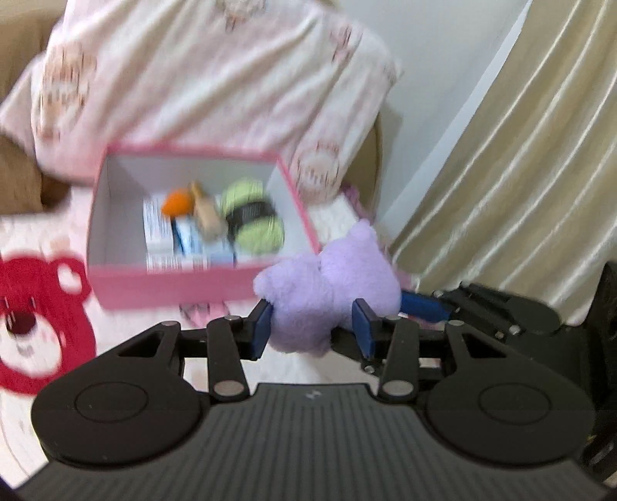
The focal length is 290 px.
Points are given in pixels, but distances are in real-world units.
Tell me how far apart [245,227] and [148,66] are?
0.933 ft

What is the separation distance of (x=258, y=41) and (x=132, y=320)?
43.5 cm

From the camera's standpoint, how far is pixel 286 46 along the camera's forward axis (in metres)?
0.38

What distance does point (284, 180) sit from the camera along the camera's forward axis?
0.45 m

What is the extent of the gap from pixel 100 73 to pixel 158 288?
0.30 m

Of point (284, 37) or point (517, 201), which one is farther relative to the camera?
point (517, 201)

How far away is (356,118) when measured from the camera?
512 millimetres

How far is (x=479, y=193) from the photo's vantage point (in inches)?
26.71

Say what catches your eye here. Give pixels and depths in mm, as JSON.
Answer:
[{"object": "pink box", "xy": [173, 287], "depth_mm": 298}]

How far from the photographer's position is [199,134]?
1.347 feet

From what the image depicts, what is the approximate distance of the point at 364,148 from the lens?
75.9cm

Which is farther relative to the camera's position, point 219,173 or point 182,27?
point 219,173

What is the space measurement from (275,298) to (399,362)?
8.2cm

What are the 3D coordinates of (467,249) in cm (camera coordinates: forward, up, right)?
(72.5, -3.3, 44.2)

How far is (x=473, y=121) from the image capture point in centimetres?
67.3

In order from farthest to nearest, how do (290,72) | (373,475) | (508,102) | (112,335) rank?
1. (508,102)
2. (290,72)
3. (112,335)
4. (373,475)

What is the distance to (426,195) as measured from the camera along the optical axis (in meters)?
0.79

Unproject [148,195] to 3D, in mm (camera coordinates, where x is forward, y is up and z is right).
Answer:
(420, 69, -270)
